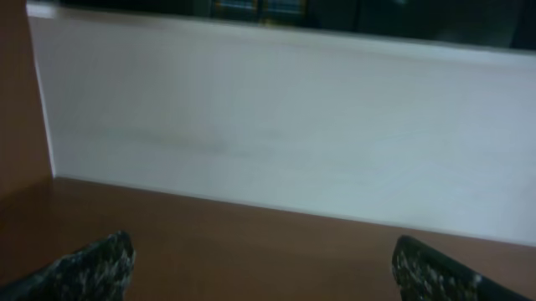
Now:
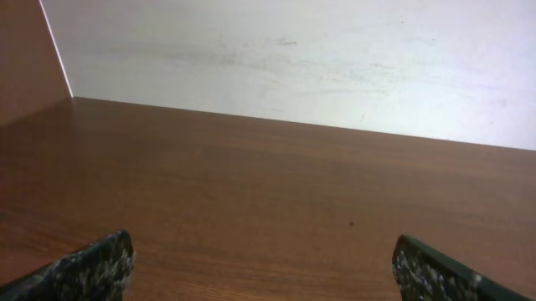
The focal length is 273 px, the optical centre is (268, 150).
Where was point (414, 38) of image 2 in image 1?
[390, 134]
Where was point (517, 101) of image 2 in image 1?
[490, 192]
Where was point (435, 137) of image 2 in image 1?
[418, 225]
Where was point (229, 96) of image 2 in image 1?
[215, 180]
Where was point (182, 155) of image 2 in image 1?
[162, 248]
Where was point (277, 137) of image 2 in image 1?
[261, 226]
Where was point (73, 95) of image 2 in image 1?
[55, 176]
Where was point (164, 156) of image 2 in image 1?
[142, 250]
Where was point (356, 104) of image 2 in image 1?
[339, 191]
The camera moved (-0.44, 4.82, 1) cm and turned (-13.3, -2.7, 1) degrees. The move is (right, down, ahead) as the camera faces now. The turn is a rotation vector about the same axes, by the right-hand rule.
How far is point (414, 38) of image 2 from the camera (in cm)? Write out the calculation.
Same point in image 1: (390, 134)
Lens distortion: small
With the camera's turn undone = (390, 134) rotated by (13.3, 2.7, -1) degrees = (411, 65)
Parallax in y = 65 - 38 = 27 px
Pixels from centre = 65 - 150 = -85 px
Depth = (focal length · move down - pixels from centre · move ahead) / parallax = (273 · 4.82 - (-85) · 1) / 27 = (1315.86 - (-85)) / 27 = 1400.86 / 27 = 51.9 cm
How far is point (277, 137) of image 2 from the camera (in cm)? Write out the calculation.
Same point in image 1: (261, 226)
Lens distortion: small
With the camera's turn undone = (261, 226) rotated by (13.3, 2.7, -1) degrees = (275, 161)
Parallax in y = 161 - 137 = 24 px
Pixels from centre = 161 - 150 = 11 px
Depth = (focal length · move down - pixels from centre · move ahead) / parallax = (273 · 4.82 - 11 · 1) / 24 = (1315.86 - 11) / 24 = 1304.86 / 24 = 54.4 cm
